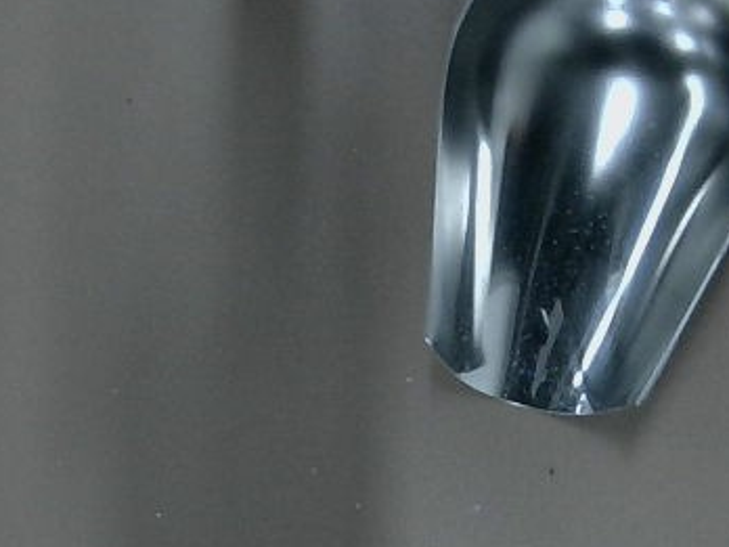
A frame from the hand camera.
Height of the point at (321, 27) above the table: 0.0 centimetres
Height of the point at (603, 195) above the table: 2.5 centimetres
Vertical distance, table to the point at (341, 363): 0.0 centimetres
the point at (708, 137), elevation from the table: 3.1 centimetres
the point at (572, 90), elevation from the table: 2.8 centimetres
